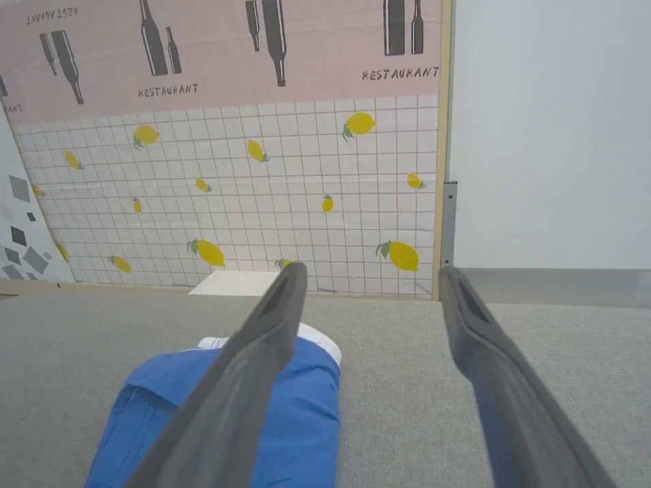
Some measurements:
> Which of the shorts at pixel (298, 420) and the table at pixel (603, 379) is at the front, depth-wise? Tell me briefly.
The shorts, I think.
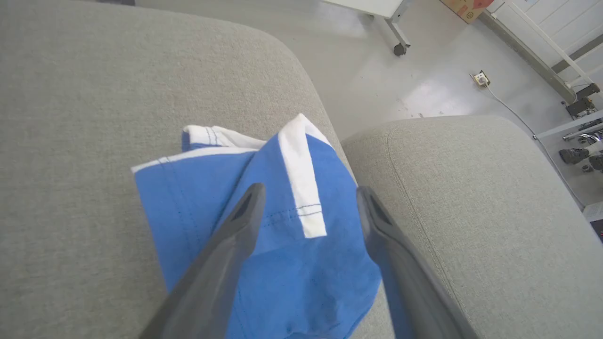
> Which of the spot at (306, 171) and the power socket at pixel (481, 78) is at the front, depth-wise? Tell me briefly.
The spot at (306, 171), I think.
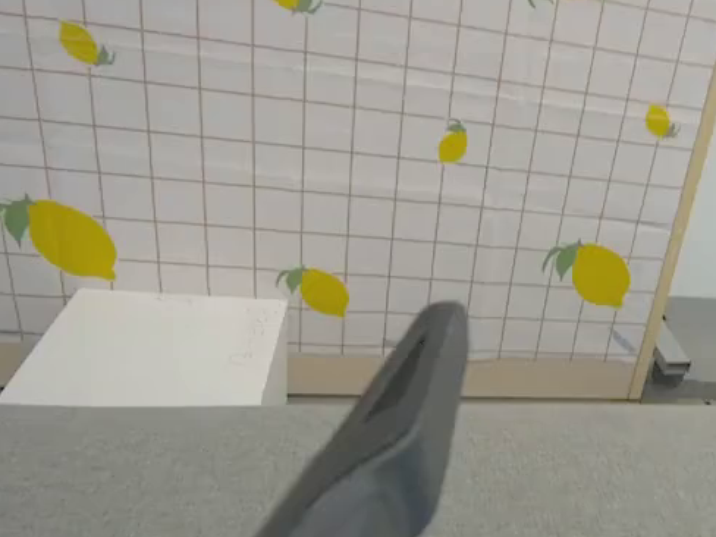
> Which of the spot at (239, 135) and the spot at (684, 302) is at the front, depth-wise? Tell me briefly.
The spot at (239, 135), I think.
